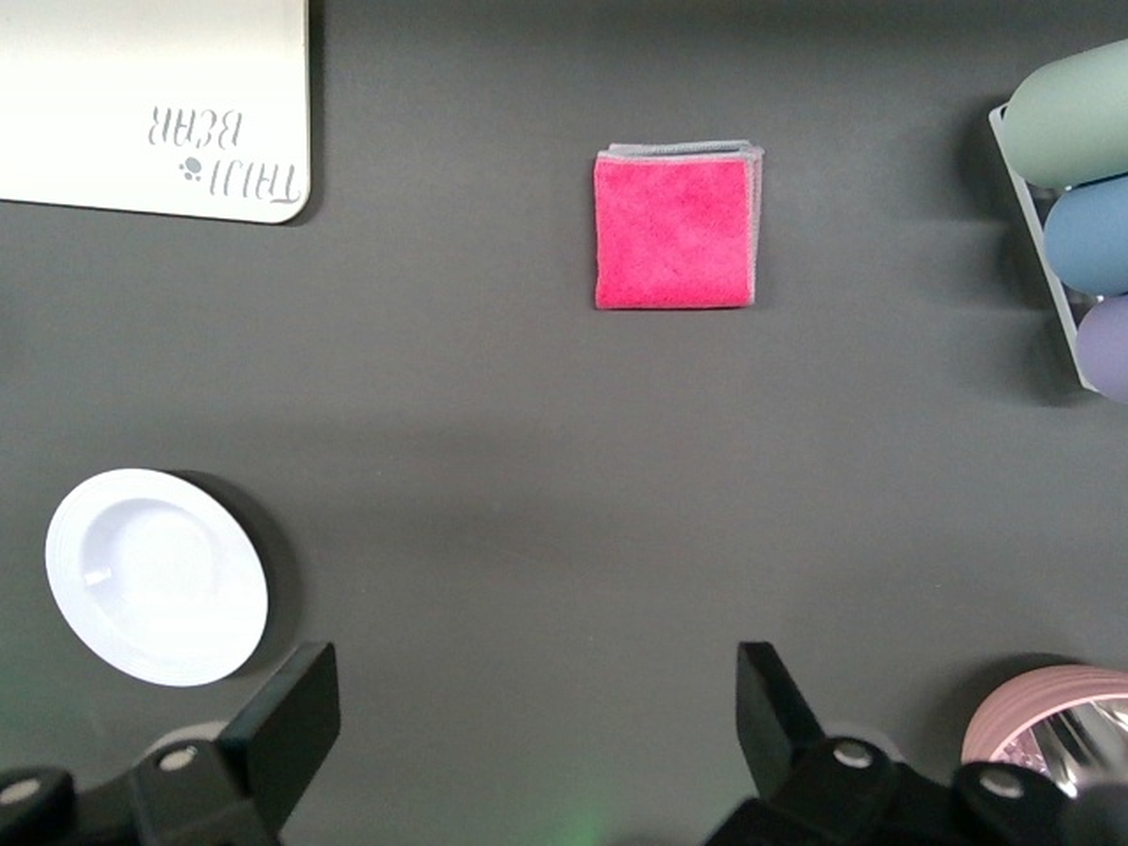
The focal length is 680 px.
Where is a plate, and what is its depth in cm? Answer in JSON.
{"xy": [154, 571], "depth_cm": 64.9}
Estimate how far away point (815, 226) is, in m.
0.515
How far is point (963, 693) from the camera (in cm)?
59.0
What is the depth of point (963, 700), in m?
0.591
